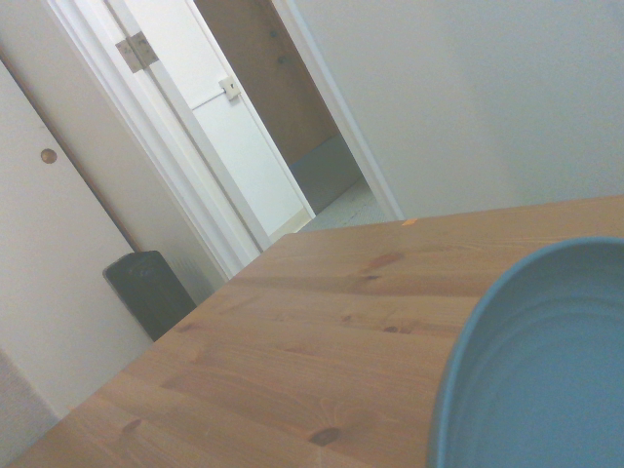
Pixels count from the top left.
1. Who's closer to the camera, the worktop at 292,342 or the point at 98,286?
the worktop at 292,342
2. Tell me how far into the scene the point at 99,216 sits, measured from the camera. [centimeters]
247.0 cm
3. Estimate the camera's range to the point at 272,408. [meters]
0.561 m
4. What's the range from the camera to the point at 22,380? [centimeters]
82.3 cm
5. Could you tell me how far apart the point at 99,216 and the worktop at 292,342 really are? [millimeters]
2012 mm
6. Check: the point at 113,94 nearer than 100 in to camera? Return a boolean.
true
